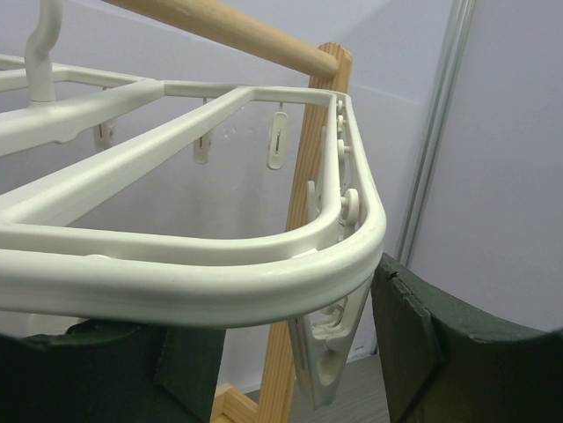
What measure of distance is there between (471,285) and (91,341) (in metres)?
0.783

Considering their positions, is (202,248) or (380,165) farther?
(380,165)

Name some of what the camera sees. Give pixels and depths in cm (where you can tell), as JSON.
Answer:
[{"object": "hanger", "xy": [198, 287]}, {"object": "clip", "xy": [326, 357], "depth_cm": 13.0}]

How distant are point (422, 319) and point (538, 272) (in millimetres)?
683

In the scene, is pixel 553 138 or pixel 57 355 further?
pixel 553 138

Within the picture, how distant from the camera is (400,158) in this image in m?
0.801

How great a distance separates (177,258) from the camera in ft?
0.266

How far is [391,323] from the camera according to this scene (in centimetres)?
10.8

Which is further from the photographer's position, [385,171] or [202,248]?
[385,171]

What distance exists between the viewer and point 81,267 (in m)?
0.078

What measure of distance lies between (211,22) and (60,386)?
29.2 centimetres

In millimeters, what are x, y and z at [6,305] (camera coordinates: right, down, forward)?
(-56, 19, 81)

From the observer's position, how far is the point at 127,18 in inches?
18.96

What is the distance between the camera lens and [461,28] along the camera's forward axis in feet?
2.506

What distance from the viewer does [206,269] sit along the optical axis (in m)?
0.078

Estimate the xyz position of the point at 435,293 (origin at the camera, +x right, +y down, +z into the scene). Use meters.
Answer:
(0.041, 0.021, 0.097)

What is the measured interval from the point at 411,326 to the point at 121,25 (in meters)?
0.523

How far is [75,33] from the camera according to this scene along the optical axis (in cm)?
46.0
